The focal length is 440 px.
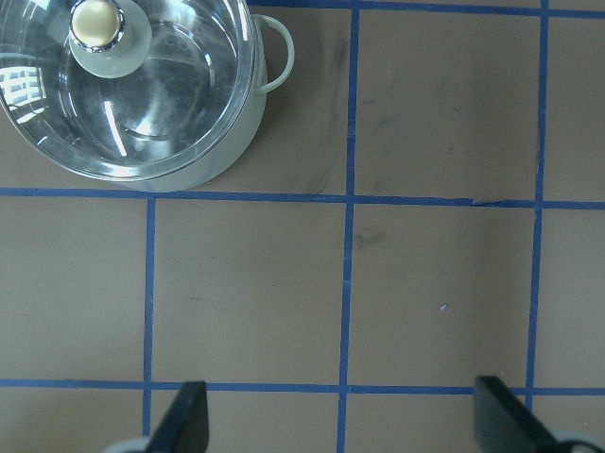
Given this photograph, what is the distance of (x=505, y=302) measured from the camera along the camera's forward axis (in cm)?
54.6

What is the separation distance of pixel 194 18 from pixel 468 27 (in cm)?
32.5

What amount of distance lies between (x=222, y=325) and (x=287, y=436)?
163 millimetres

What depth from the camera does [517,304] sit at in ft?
1.792

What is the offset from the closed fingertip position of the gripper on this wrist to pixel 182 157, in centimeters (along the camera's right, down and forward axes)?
(-12.7, -12.2, 24.5)

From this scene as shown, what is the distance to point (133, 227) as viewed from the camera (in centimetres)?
53.5

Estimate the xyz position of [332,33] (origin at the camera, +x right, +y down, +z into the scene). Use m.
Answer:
(0.029, -0.231, 0.530)

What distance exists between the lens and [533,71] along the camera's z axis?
1.760 feet

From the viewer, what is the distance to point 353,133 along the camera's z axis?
53.5cm

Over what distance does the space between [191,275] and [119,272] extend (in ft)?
0.289

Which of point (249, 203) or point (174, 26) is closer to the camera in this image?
point (174, 26)

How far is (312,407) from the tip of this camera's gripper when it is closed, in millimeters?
423

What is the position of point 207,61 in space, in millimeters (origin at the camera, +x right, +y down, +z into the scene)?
(-109, -175, 472)

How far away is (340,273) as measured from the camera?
21.30 inches

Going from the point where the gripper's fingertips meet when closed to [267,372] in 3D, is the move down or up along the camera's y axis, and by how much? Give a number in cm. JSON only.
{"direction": "down", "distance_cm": 12.5}

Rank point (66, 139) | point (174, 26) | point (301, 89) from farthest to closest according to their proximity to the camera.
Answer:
point (301, 89) > point (174, 26) > point (66, 139)

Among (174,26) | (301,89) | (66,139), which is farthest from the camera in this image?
(301,89)

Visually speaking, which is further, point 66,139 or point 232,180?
point 232,180

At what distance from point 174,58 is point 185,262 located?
0.237 m

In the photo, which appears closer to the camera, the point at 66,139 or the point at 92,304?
the point at 66,139

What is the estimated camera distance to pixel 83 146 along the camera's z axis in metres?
0.426

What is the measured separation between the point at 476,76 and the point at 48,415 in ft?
2.222

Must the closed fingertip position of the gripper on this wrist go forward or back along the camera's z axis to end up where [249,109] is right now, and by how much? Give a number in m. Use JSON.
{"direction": "forward", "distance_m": 0.276}

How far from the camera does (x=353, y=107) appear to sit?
21.02 inches

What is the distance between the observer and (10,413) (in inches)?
21.28

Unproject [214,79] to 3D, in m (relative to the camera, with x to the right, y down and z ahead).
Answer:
(-0.101, -0.155, 0.470)

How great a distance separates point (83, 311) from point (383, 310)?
37.0 cm
